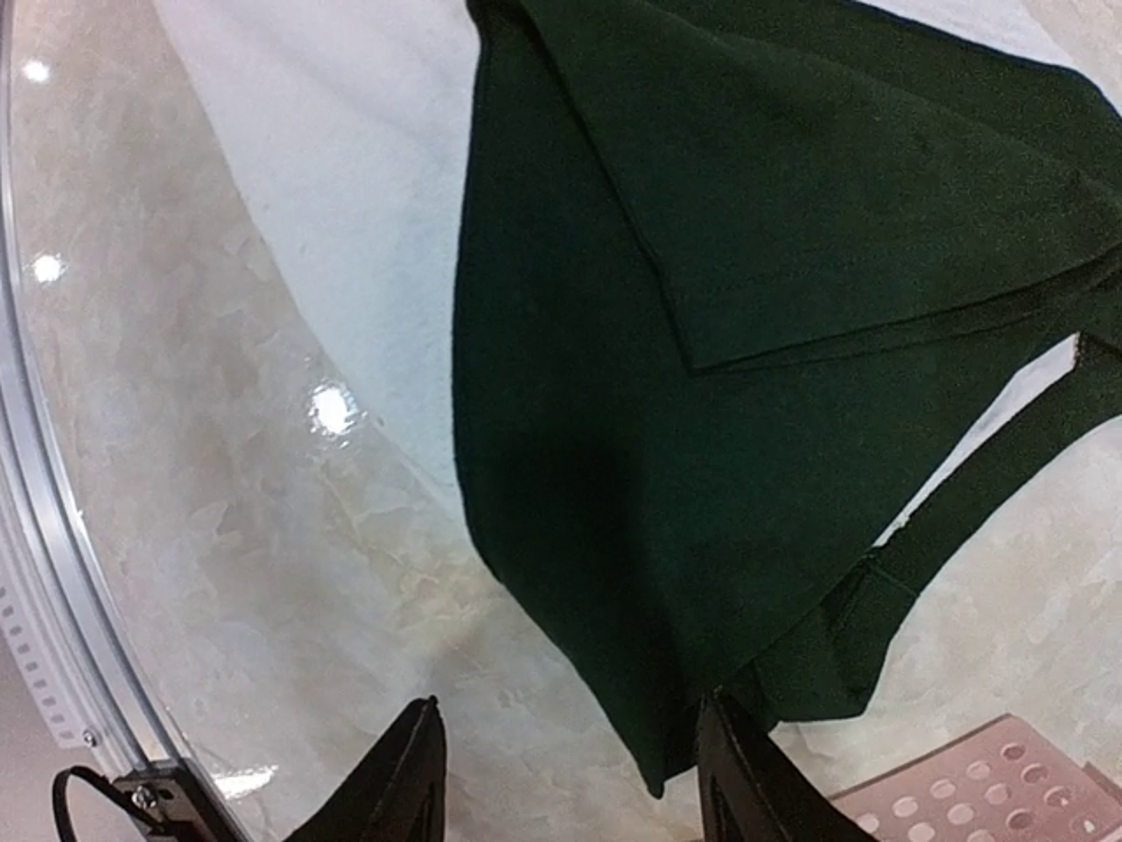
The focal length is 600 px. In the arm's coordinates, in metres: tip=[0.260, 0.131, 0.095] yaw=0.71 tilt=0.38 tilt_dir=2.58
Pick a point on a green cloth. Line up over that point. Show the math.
Green cloth: pixel (774, 235)
Spot straight below the gripper: (601, 574)
Gap right in the picture ≈ 0.054 m
Gap up in the picture ≈ 0.100 m
Picture right, in the arm's axes = (cos(yaw), sin(yaw)) = (cos(0.71), sin(0.71)) = (0.758, 0.652)
Picture up, in the arm's axes = (-sin(yaw), cos(yaw)) = (-0.652, 0.758)
Move = gap right · picture right + gap up · picture up = 0.054 · (0.758, 0.652) + 0.100 · (-0.652, 0.758) = (-0.024, 0.111) m
New position = tip + move = (0.260, 0.131) + (-0.024, 0.111) = (0.236, 0.242) m
Length of the move = √((-0.024)² + 0.111²) = 0.114 m
Lined up before the move (within 0.02 m)? 0.114 ≥ 0.02, so no
